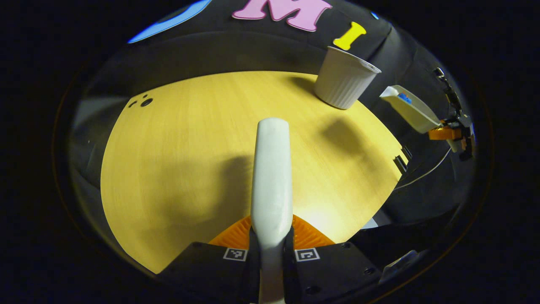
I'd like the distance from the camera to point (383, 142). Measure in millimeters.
About 411 mm from the camera.
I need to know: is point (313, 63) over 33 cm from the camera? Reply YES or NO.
YES
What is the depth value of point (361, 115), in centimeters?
The depth is 49.7 cm.
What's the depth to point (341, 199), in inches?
About 9.5 in.
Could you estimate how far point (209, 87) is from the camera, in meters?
It's 0.386 m away.
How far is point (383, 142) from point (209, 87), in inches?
That's roughly 28.2 in.
